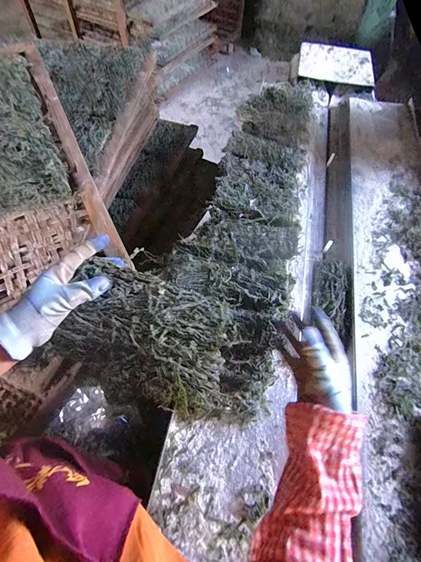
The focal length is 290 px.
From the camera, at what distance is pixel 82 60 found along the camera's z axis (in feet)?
3.23

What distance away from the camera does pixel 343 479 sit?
1.093 ft

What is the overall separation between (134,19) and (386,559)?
2753mm

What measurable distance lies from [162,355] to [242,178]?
59.2 cm

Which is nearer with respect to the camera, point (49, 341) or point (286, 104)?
point (49, 341)

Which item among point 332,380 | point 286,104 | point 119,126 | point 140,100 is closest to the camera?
point 332,380

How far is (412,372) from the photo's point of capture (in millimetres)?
596

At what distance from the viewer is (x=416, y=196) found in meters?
0.85

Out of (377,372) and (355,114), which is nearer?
(377,372)

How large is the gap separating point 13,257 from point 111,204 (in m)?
0.41

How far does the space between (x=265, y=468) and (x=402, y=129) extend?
118.7 centimetres

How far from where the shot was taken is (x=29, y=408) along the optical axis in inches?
26.77

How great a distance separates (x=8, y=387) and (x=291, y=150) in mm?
988

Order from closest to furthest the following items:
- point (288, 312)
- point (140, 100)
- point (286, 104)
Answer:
point (288, 312) < point (140, 100) < point (286, 104)

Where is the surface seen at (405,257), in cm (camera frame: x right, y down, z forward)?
(49.7, -6.0, 74.3)

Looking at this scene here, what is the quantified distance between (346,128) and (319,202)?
360 millimetres

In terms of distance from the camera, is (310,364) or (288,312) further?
(288,312)

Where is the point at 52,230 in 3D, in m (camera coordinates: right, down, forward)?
(-0.304, -0.098, 0.562)

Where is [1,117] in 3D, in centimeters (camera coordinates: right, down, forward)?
(-46.9, -36.5, 65.4)

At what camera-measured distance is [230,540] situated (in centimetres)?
44.0

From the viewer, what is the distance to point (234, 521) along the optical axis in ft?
1.49

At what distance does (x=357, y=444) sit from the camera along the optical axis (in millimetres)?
346

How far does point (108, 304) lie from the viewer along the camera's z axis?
36.8 centimetres
